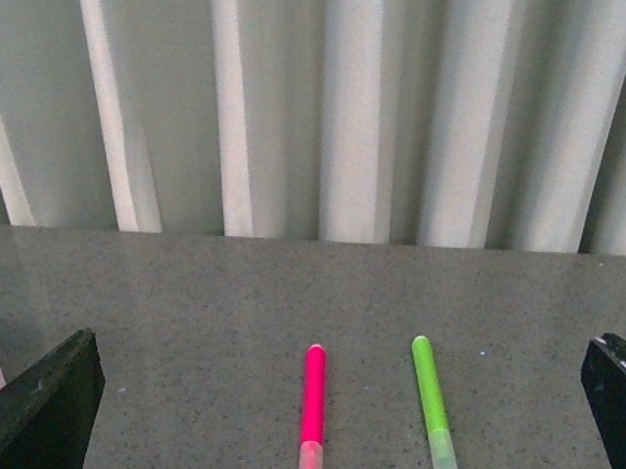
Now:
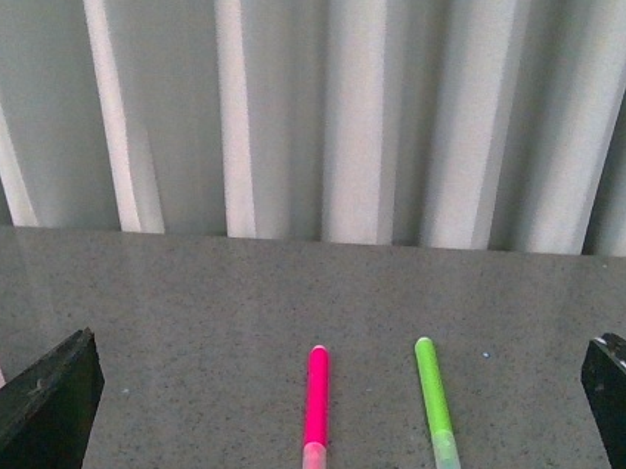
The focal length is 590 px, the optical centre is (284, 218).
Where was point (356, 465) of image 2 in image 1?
[353, 463]
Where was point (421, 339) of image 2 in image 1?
[418, 338]
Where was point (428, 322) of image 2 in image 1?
[425, 320]
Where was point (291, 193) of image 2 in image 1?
[289, 193]
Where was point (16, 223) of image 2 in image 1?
[14, 222]
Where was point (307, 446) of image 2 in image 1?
[304, 444]
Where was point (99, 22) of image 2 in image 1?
[96, 22]
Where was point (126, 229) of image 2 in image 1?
[123, 228]
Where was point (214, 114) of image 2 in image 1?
[212, 113]
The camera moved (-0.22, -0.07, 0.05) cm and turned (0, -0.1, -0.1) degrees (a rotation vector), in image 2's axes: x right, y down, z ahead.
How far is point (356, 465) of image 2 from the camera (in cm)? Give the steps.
In image 1: (353, 463)
Lens distortion: small
Without the rotation = (353, 463) rotated by (0, 0.1, 0.1) degrees = (354, 463)
Parallax in x = 354 − 356 = -2 px, too small to triangulate
Estimated depth ≈ 39.4 cm
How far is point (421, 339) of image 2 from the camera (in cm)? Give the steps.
In image 1: (418, 338)
Lens distortion: small
Without the rotation = (418, 338) rotated by (0, 0.1, 0.1) degrees = (419, 338)
Parallax in x = 419 − 421 = -2 px, too small to triangulate
Estimated depth ≈ 49.1 cm
